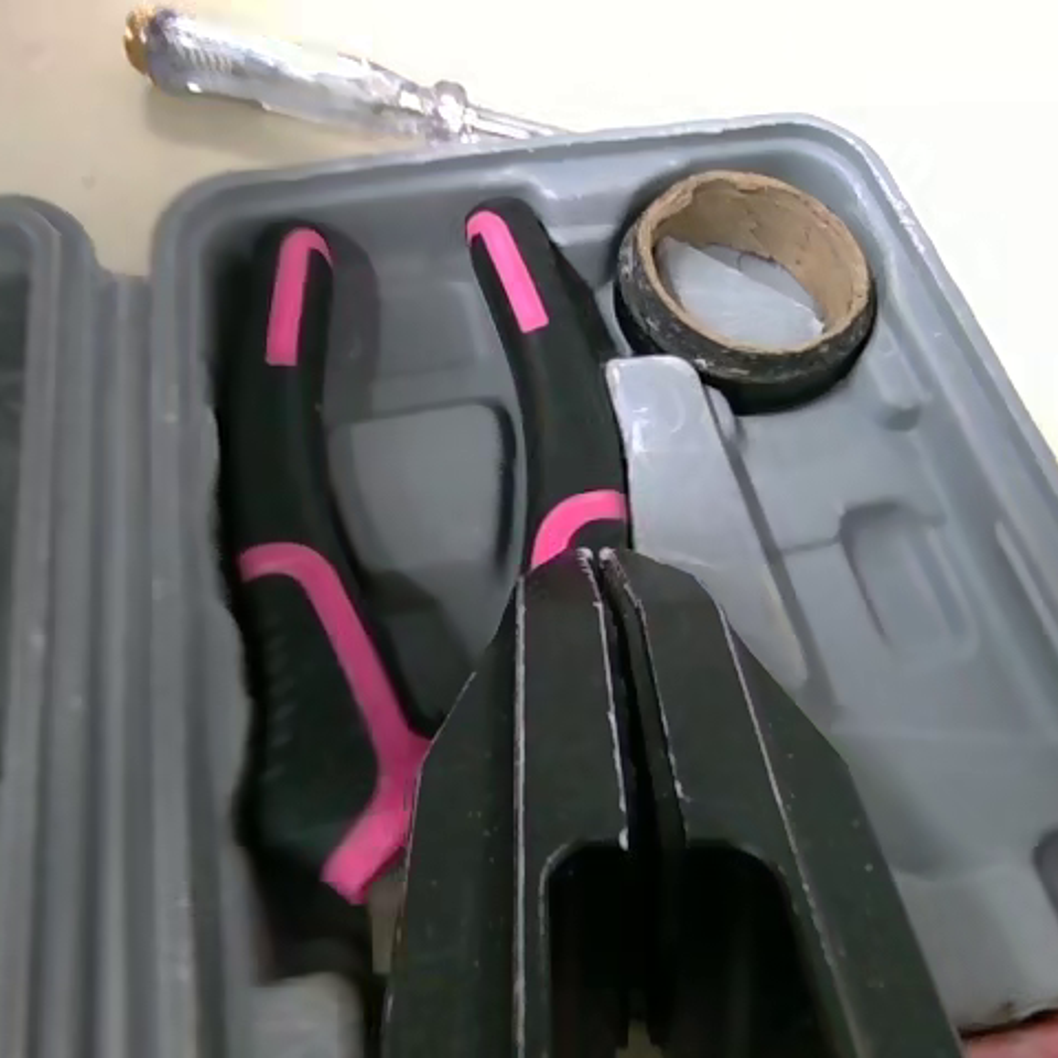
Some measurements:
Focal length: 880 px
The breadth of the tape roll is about 0.039 metres.
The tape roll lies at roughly 0.139 metres from the camera.
